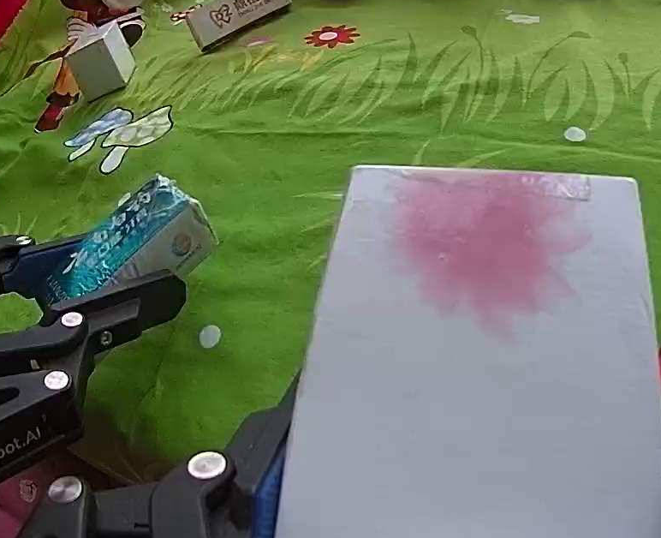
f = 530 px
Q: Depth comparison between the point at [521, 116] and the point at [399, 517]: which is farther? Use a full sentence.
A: Of the point at [521, 116] and the point at [399, 517], the more remote from the camera is the point at [521, 116].
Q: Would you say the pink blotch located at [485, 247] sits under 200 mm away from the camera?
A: Yep.
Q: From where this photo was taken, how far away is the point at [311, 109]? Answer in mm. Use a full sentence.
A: Seen from the camera, the point at [311, 109] lies at a depth of 276 mm.
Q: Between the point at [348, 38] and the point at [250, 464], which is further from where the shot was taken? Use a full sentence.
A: Of the point at [250, 464] and the point at [348, 38], the one farther from the camera is the point at [348, 38].
